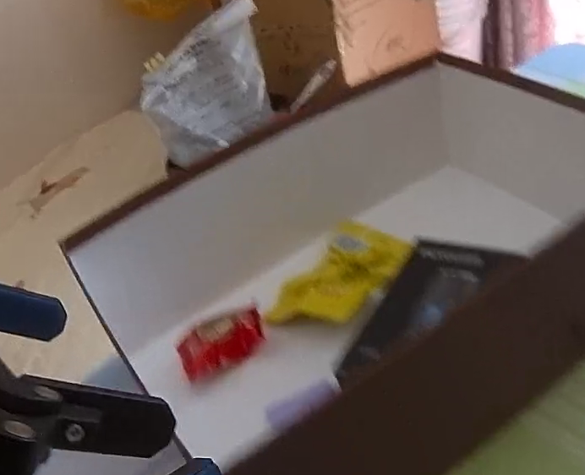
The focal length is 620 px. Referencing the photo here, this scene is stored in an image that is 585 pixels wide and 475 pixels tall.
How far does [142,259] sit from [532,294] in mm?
270

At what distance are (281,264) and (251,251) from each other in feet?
0.10

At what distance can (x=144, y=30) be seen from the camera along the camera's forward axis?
169.2 cm

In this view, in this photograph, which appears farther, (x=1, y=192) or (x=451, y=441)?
(x=1, y=192)

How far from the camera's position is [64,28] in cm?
156.1

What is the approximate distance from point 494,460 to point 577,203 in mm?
219

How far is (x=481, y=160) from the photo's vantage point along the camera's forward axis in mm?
522

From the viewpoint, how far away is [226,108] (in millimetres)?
1235

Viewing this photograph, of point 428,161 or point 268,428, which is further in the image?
point 428,161

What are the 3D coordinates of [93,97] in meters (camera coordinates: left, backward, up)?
(0.563, -1.673, 0.392)

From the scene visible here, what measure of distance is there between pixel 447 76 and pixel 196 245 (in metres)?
0.24

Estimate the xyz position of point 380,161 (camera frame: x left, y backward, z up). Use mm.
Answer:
(-73, -524, 64)

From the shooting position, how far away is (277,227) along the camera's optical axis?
49.5 cm

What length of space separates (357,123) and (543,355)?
0.812 feet

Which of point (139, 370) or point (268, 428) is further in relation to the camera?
point (139, 370)

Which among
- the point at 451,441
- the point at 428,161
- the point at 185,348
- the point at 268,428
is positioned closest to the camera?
the point at 451,441

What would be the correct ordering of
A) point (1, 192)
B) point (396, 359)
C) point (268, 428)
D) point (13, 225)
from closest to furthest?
point (396, 359) < point (268, 428) < point (13, 225) < point (1, 192)

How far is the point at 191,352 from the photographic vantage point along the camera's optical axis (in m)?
0.42

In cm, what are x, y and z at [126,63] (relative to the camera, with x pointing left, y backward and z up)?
(48.1, -169.7, 48.9)

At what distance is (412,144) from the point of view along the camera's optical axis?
0.53 meters

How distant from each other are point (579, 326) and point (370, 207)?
0.790 ft

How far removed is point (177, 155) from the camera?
1.22 metres

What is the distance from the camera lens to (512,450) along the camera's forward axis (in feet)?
1.06
